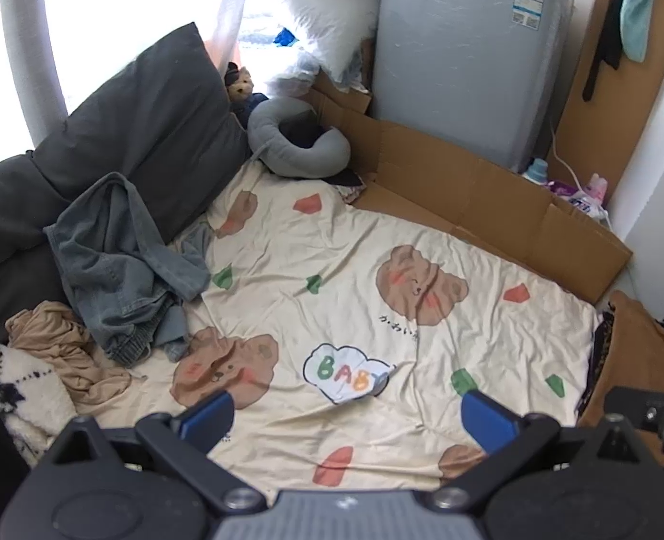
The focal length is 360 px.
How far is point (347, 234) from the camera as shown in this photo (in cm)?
86.1

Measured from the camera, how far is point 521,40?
1.931 feet

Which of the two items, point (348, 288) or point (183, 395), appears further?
point (348, 288)

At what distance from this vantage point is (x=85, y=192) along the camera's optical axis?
57.0cm

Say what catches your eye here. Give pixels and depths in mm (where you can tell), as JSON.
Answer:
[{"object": "tan garment", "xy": [58, 346], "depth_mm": 525}, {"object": "grey neck pillow", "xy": [298, 145], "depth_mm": 925}, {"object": "dark grey pillow", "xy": [135, 125], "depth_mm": 655}, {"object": "grey appliance", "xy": [465, 63], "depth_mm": 707}, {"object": "patterned white blanket", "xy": [10, 394]}, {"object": "bear-print cream sheet", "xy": [350, 269], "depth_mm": 792}]

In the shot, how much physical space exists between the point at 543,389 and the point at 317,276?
21.02 inches

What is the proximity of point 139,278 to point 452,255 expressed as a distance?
0.709 m

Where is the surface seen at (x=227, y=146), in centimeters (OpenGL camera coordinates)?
(-27.1, 32.6, -86.1)

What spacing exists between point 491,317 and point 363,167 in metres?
0.597

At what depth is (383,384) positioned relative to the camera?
59.7 cm

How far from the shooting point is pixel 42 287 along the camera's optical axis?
1.821 ft

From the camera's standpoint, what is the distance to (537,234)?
0.769 metres

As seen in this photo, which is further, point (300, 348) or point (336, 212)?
point (336, 212)

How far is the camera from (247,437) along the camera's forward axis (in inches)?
20.77

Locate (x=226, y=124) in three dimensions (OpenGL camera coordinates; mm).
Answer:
(-278, 389, -857)

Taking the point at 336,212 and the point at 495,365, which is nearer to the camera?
the point at 495,365

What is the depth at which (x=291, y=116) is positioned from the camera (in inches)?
36.51

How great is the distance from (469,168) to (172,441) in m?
0.899
